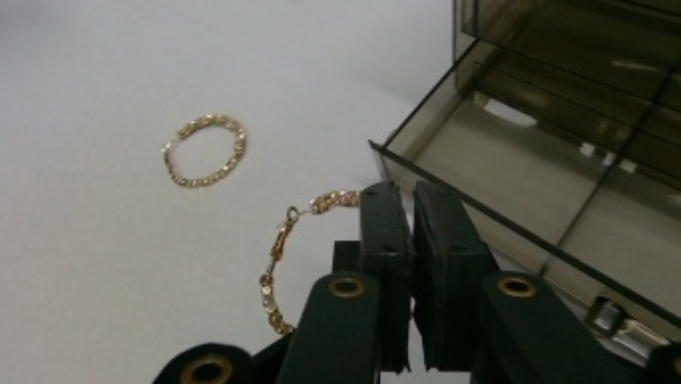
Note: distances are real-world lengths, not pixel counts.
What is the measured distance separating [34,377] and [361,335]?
19.0 centimetres

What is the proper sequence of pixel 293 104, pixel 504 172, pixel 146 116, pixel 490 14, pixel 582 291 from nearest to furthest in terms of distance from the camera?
pixel 582 291 < pixel 490 14 < pixel 504 172 < pixel 293 104 < pixel 146 116

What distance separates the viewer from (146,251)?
207 millimetres

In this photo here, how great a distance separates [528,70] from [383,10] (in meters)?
0.102

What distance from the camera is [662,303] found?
0.145 meters

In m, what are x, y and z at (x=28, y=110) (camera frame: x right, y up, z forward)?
(-0.198, 0.052, 0.284)

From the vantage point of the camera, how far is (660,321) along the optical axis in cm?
12.0

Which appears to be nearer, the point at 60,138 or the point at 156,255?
the point at 156,255

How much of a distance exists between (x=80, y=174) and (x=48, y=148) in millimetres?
36

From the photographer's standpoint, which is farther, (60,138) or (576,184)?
(60,138)

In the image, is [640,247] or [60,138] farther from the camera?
[60,138]

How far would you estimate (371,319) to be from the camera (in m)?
0.064

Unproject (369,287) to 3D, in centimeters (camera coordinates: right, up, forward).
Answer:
(0.5, -1.6, 7.1)

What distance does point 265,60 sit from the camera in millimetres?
259

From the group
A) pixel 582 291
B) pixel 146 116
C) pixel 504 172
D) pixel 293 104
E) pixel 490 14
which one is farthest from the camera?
pixel 146 116

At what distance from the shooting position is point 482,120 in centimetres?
20.1

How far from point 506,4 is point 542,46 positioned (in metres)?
0.021

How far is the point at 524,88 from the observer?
0.653 ft

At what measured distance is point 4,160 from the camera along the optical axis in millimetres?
263

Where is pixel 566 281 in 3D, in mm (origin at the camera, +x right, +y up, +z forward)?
(78, -31, 145)

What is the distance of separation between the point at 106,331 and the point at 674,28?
23.7 cm

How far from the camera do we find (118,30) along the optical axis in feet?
1.016

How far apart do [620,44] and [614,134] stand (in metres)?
0.051
